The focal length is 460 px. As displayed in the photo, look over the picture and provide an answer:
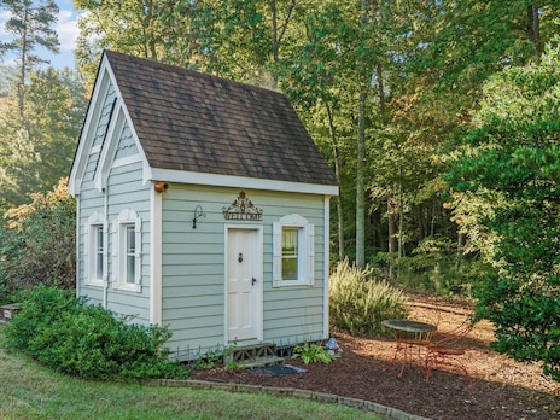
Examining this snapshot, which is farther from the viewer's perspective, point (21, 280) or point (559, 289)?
point (21, 280)

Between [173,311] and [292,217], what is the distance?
2.79 meters

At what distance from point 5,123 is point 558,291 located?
99.3 feet

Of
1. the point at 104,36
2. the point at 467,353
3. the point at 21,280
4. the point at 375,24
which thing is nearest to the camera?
the point at 467,353

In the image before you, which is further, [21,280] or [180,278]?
[21,280]

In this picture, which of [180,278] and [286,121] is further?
[286,121]

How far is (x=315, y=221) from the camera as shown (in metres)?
8.88

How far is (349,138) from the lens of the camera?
59.7 ft

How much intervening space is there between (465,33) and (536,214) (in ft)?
26.6

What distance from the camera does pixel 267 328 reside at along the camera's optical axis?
26.0ft

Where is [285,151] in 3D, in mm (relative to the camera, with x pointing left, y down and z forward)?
(-96, -1097, 8813)

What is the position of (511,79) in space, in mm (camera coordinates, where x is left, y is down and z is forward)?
(-3108, -1756, 6470)

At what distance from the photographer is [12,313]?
9412 millimetres

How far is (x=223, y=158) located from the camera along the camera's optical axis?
24.9 ft

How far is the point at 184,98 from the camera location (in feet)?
26.5

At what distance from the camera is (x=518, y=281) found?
558cm

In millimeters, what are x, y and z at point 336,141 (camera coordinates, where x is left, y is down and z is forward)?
(-2157, -2621, 18181)

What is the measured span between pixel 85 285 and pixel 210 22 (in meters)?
10.5

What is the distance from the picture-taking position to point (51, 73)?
101 feet

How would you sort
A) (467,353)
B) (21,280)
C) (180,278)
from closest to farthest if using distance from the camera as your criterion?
(180,278) < (467,353) < (21,280)

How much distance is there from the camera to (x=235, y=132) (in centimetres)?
831

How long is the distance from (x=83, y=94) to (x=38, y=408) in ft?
111

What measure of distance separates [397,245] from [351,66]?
9.69 meters
